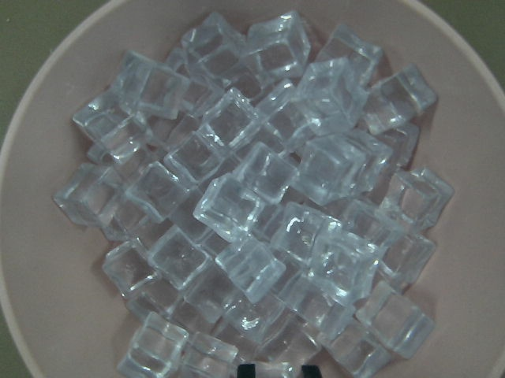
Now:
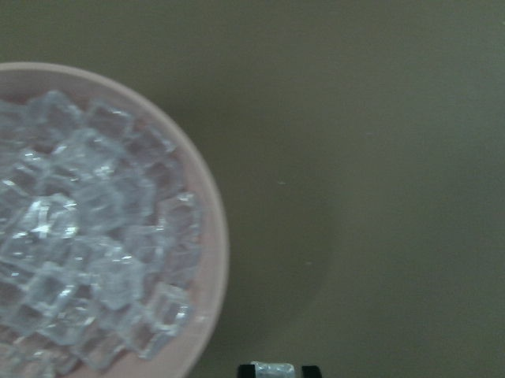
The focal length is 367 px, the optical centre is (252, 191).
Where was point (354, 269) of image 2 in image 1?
out of view
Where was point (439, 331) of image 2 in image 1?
out of view
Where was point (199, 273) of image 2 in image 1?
[432, 271]
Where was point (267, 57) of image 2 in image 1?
[490, 14]
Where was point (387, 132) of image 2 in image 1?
out of view
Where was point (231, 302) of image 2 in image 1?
hidden
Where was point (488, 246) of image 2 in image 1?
out of view
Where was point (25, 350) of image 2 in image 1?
[197, 346]
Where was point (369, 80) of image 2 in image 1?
out of view
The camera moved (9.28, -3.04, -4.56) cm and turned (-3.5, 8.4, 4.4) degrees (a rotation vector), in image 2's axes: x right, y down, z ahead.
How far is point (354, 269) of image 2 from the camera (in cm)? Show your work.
Match in image 1: out of view, so can't triangulate
Depth by eye ≈ 29.9 cm
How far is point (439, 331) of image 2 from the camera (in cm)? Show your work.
Match in image 1: out of view, so can't triangulate
Depth by eye ≈ 31.0 cm
